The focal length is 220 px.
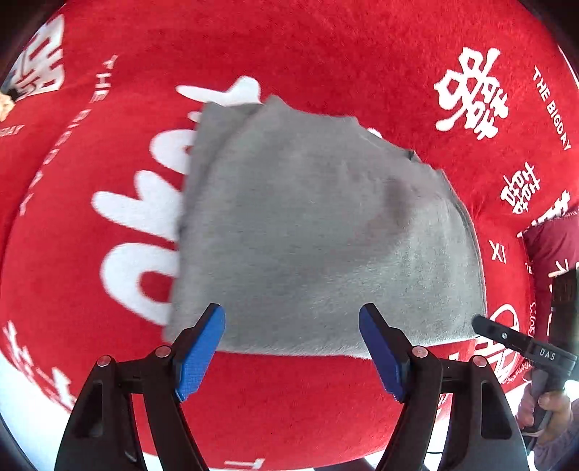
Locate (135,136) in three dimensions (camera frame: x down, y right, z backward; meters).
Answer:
(-0.123, -0.175, -0.183)

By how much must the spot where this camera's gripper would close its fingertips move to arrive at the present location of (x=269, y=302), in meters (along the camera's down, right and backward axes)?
(0.007, -0.015, -0.031)

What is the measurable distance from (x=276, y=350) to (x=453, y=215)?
31.1cm

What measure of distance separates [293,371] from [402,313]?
4.72 inches

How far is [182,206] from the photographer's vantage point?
17.5cm

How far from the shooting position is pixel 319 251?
185 mm

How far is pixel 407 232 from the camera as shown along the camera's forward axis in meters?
0.198

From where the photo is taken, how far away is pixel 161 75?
0.674 ft

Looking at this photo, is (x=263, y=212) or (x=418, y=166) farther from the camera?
(x=418, y=166)

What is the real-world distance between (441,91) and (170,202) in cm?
38.0

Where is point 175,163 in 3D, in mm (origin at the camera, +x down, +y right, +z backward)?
(-80, -112, -187)

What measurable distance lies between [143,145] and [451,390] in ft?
0.985

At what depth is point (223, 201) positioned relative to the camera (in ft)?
0.543

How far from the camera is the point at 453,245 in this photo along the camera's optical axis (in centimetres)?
24.4

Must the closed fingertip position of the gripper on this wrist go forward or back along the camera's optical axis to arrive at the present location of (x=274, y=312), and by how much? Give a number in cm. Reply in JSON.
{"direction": "forward", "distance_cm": 2.9}

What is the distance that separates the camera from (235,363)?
15.5 cm

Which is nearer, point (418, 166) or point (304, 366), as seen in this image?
point (304, 366)

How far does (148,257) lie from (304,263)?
0.421ft

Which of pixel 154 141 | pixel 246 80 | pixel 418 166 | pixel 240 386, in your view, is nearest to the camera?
pixel 240 386

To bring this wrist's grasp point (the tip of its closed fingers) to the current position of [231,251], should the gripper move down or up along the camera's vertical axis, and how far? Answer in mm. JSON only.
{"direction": "up", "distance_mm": 30}

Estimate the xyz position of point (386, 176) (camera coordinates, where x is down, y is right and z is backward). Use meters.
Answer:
(-0.084, 0.117, -0.245)

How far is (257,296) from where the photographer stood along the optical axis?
0.523 ft

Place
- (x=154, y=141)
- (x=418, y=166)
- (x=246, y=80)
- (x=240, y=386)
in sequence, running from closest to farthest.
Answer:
(x=240, y=386) → (x=154, y=141) → (x=246, y=80) → (x=418, y=166)

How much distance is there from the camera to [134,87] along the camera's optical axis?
20.3 cm

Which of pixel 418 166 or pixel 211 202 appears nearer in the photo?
pixel 211 202

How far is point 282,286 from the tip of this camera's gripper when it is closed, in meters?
0.039

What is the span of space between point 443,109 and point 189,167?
36.0 centimetres
